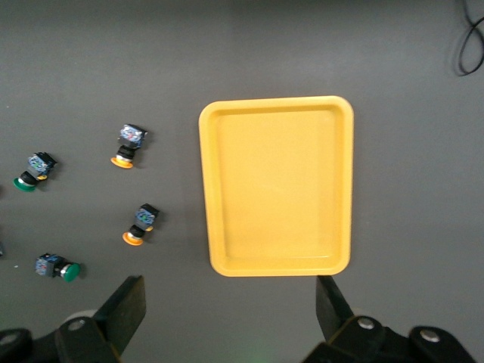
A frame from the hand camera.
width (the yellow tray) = 10 inches.
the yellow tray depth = 21 inches.
